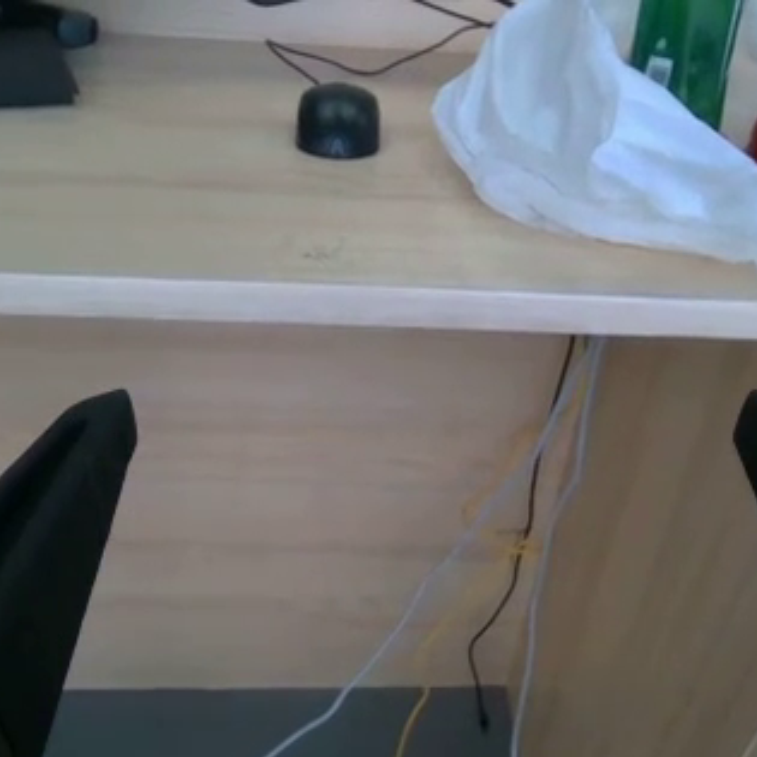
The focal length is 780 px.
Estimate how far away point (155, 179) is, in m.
0.415
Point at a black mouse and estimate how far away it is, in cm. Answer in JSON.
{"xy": [340, 106], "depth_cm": 45.9}
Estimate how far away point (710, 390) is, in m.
0.649
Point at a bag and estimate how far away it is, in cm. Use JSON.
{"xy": [553, 130], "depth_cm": 36.5}
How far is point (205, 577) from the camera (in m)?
1.115
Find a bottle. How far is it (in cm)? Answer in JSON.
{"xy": [698, 63], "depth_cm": 44.1}
